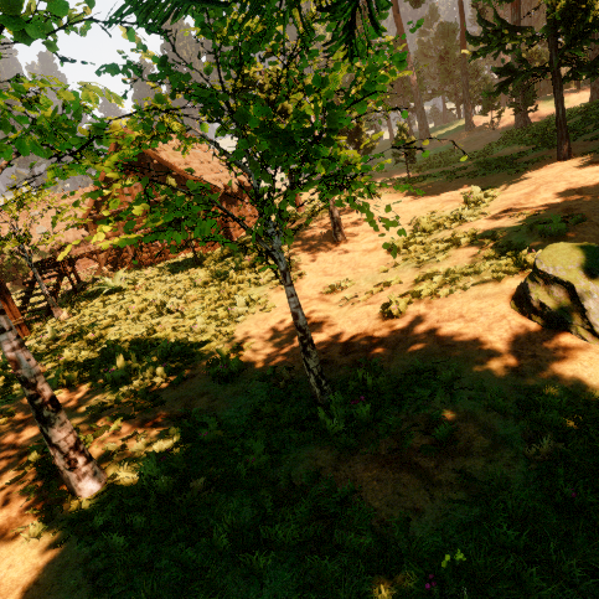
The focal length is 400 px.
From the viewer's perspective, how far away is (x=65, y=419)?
4989 mm

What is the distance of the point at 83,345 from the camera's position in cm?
1127

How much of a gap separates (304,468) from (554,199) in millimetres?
9558

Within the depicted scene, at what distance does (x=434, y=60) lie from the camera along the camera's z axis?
63386mm

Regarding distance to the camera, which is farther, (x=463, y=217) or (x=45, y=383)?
(x=463, y=217)

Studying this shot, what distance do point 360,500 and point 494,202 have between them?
10840 millimetres

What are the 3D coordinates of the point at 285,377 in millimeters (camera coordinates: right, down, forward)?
(-223, 1295, 6572)

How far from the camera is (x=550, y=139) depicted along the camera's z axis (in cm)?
1794

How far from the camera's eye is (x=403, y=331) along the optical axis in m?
6.88

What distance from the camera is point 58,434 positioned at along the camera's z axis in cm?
491

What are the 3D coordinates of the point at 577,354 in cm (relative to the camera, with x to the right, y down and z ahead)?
(350, 69, 495)

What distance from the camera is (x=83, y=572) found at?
394cm

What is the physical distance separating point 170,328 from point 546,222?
9381 mm

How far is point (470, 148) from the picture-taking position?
31.8 m

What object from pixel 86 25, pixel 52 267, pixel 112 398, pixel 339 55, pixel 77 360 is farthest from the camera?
pixel 52 267

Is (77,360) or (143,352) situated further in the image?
(77,360)

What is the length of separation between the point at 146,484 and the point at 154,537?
76 centimetres

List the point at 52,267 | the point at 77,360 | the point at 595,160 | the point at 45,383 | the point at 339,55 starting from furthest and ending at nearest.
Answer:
1. the point at 52,267
2. the point at 595,160
3. the point at 77,360
4. the point at 339,55
5. the point at 45,383

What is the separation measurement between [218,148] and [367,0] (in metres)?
3.27

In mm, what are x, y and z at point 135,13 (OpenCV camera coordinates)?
(-1511, -2646, 3693)

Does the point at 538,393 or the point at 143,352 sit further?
the point at 143,352

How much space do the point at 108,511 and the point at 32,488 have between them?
173cm

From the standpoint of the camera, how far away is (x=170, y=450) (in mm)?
5068
